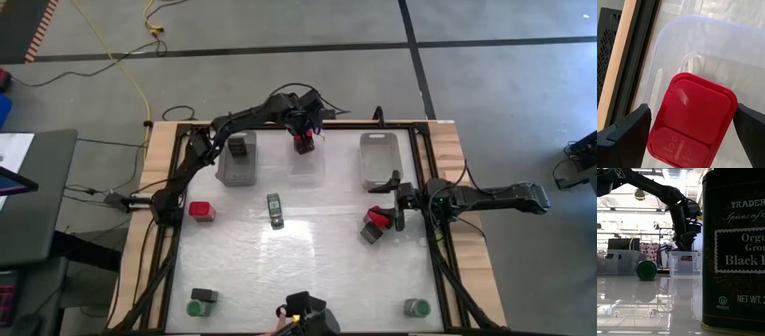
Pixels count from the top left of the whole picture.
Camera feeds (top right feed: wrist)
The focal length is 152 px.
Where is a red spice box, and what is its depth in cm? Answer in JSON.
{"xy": [690, 122], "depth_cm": 9.2}
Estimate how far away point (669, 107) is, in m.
0.09
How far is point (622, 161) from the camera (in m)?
0.06
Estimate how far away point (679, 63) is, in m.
0.17
